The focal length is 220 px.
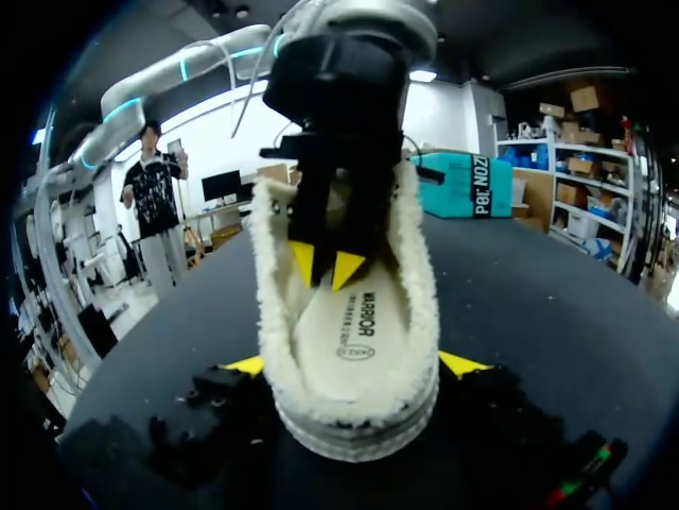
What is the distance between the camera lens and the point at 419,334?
7.1 centimetres

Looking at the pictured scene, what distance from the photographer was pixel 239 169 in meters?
2.94

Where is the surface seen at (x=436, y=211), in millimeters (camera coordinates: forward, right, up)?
(467, 188, 136)

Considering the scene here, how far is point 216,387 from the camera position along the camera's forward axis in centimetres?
6.1

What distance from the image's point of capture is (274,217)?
12.9 centimetres

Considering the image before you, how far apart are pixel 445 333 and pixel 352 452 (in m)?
0.10

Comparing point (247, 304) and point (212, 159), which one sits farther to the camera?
point (212, 159)

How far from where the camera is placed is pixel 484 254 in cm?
25.4

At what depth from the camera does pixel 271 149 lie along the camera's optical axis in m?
0.14

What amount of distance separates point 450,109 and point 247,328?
429.5 centimetres

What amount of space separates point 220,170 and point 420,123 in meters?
3.38

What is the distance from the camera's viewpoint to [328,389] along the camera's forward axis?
6.9 cm

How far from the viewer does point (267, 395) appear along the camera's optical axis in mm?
80

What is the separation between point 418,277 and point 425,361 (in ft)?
0.12

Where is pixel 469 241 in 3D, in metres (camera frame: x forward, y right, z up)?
(0.303, 0.175, 0.046)

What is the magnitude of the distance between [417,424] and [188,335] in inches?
7.28

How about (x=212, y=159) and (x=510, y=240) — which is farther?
(x=212, y=159)

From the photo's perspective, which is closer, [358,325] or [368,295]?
[358,325]

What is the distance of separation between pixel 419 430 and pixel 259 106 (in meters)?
4.02

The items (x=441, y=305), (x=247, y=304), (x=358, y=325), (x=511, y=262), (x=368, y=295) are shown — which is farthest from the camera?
(x=511, y=262)

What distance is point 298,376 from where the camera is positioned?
0.06 meters

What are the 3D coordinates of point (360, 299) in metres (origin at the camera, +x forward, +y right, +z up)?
(0.134, 0.004, -0.016)

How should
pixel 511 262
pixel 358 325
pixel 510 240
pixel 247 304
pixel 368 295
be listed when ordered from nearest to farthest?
pixel 358 325 → pixel 368 295 → pixel 247 304 → pixel 511 262 → pixel 510 240
